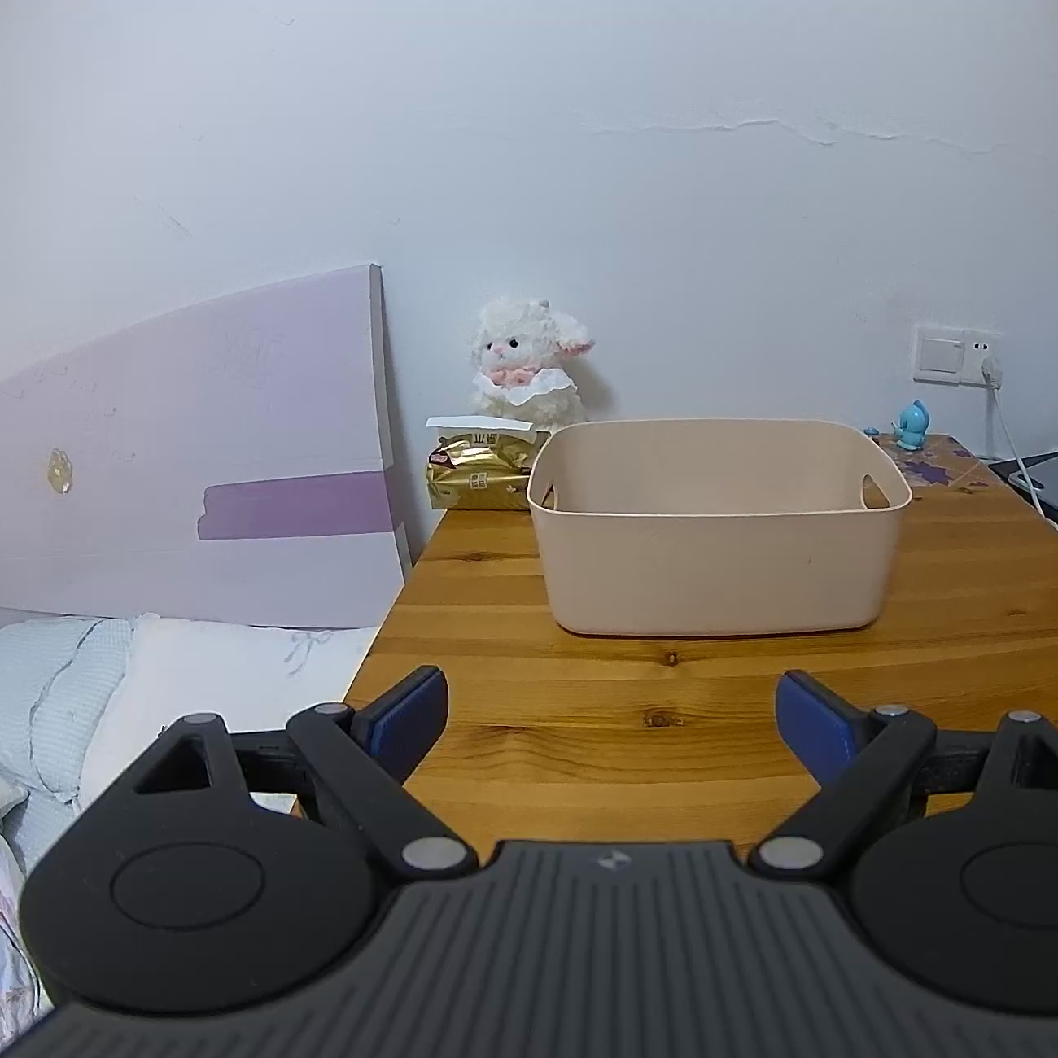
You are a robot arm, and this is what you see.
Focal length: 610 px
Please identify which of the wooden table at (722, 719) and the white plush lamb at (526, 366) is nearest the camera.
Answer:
The wooden table.
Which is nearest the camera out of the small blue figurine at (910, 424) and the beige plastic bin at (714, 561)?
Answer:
The beige plastic bin.
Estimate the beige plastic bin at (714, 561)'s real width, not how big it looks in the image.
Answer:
~0.256 m.
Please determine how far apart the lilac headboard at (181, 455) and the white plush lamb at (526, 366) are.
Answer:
~0.590 m.
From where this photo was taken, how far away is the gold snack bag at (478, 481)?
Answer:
~0.658 m.
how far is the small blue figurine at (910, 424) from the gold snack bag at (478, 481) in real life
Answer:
~0.581 m.
